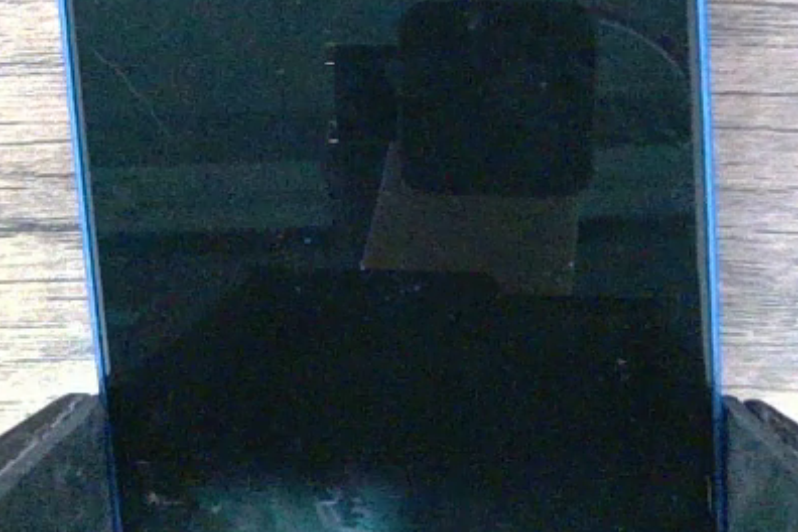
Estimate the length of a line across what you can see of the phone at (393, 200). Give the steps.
Actual size ≈ 7.1 cm
Endpoints: (84, 219), (710, 182)
Size in the image = √((710 − 84)² + (219 − 182)²) = 627 px
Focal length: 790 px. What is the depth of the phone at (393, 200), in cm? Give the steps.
Distance = focal length × actual size ÷ size in the image = 790 × 7.1 ÷ 627 = 8.9 cm
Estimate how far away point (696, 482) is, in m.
0.09
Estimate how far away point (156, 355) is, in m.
0.09
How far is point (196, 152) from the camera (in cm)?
8.9
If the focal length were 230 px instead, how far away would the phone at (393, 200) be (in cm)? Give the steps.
Distance = focal length × actual size ÷ size in the image = 230 × 7.1 ÷ 627 = 2.6 cm
